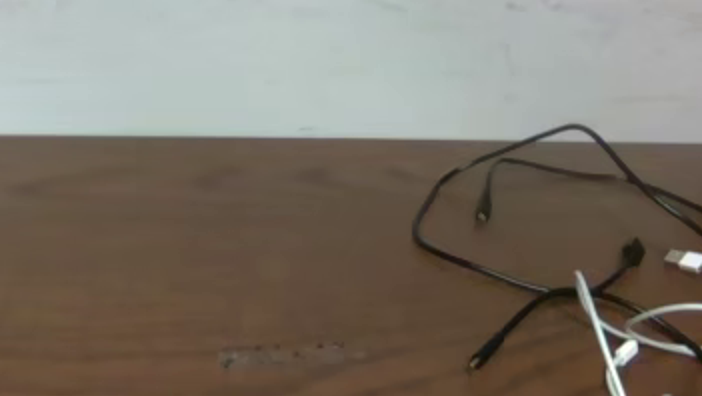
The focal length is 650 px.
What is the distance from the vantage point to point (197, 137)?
611 mm

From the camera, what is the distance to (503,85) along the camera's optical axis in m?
0.646

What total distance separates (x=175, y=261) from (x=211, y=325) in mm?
73

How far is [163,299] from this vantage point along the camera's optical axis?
1.279 feet

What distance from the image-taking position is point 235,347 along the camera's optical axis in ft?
1.179

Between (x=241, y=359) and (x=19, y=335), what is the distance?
4.98 inches

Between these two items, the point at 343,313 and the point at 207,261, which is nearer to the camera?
the point at 343,313

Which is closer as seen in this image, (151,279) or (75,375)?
(75,375)

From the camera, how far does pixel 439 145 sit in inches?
25.64

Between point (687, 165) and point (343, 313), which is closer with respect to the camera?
point (343, 313)

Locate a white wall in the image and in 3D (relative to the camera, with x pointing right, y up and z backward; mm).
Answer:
[233,5], at (-103, 165, -564)

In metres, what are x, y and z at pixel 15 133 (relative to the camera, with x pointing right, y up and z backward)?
(-0.307, 0.060, -0.577)

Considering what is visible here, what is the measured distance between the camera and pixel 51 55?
1.811 ft

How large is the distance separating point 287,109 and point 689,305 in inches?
14.50

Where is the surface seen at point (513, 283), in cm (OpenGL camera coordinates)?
(10.8, -5.8, -44.3)

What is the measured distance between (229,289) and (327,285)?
63mm

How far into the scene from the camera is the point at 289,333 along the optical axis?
375 millimetres

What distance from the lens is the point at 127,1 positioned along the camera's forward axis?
545mm

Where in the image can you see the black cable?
[649, 191]
